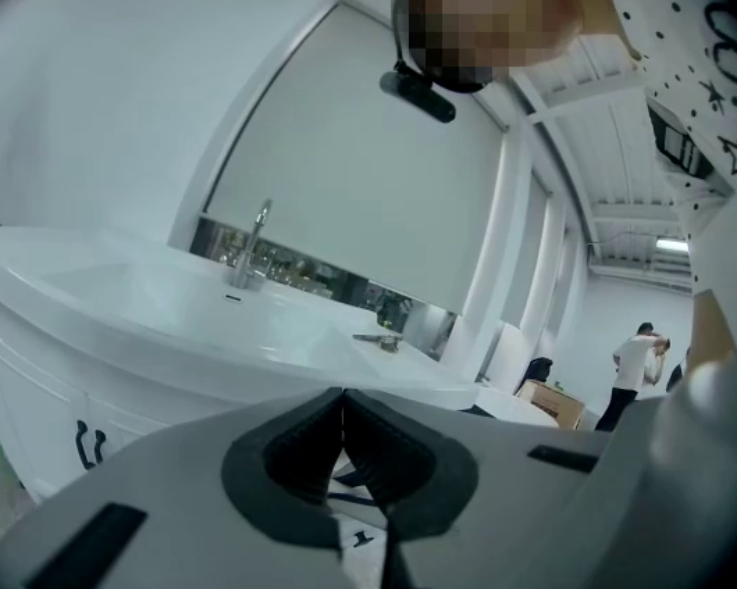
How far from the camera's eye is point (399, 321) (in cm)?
170.9

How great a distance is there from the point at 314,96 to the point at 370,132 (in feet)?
0.994

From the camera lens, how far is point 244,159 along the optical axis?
24.59 inches

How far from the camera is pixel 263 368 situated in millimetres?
188

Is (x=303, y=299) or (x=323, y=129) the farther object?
(x=323, y=129)

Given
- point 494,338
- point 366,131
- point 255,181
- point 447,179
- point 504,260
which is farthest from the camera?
point 494,338

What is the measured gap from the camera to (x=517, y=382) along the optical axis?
1.758 meters

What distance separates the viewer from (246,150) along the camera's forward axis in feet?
2.037

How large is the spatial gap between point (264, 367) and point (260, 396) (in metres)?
0.035

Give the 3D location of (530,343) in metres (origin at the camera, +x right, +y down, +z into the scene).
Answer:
(1.540, 0.472, 1.761)

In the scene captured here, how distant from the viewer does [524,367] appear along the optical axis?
1754mm

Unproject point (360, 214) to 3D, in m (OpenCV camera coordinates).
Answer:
(-0.029, -0.356, 0.897)

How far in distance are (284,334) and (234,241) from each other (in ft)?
1.889

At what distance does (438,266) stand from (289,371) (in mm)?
1114

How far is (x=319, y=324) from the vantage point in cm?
60.9

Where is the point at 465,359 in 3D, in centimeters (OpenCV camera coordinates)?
(61.7, 41.0, 127.8)

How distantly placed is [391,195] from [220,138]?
75.7cm

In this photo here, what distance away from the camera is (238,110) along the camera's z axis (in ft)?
1.648

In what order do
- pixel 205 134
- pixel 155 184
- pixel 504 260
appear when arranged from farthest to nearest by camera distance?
pixel 504 260, pixel 205 134, pixel 155 184

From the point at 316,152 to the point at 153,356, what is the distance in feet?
2.951

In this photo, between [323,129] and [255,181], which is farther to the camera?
[323,129]

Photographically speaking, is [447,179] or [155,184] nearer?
[155,184]

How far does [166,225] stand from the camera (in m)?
0.430
